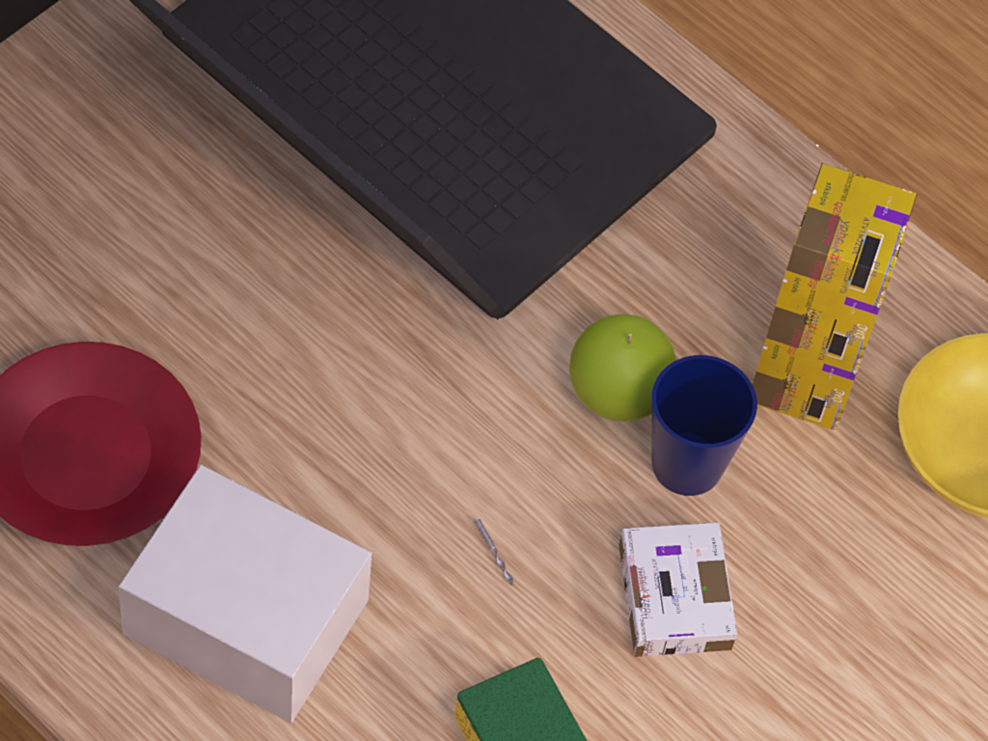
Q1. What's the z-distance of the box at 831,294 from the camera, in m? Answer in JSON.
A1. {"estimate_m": 1.96}

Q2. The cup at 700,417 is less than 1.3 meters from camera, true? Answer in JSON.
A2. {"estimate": false}

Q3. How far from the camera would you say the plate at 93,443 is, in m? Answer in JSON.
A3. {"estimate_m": 2.05}

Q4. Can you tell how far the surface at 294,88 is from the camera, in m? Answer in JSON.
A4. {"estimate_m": 2.20}

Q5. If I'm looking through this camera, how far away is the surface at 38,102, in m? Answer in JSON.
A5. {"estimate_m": 2.19}

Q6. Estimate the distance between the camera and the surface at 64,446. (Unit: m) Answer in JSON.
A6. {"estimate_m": 2.05}

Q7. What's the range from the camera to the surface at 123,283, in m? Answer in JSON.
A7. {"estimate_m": 2.12}

